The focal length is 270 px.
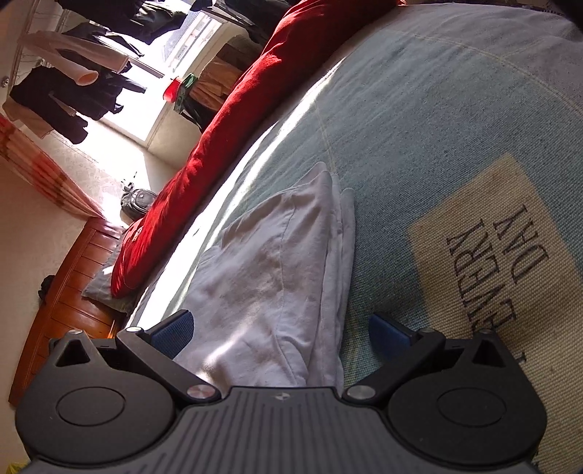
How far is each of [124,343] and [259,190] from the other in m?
0.30

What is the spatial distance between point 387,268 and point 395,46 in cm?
29.7

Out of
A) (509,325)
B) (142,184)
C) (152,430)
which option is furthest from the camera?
(142,184)

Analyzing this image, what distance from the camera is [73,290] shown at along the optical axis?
1309 millimetres

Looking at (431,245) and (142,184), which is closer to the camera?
(431,245)

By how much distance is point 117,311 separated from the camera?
4.674 feet

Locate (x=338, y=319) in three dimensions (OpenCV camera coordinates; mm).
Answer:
(27, 33, 126)

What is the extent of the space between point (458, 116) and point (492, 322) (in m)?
0.12

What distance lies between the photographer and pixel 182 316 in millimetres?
118

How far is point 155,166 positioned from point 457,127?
109.72 inches

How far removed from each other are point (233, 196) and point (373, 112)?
0.936 feet

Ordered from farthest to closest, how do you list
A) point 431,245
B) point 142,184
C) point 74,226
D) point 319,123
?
point 142,184 → point 74,226 → point 319,123 → point 431,245

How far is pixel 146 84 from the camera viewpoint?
76.50 inches

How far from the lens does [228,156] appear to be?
668mm

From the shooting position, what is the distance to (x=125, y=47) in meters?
1.45

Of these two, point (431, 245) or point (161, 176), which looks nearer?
point (431, 245)

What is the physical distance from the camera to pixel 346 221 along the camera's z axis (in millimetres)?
164

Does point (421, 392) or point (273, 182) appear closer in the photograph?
point (421, 392)

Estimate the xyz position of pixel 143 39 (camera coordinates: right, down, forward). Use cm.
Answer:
(-96.6, -147.0, 126.8)

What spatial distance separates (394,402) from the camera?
51 millimetres

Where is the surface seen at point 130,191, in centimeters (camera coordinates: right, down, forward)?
(-130.4, -51.6, 203.9)

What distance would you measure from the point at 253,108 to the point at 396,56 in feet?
1.39

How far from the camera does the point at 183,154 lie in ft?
7.98
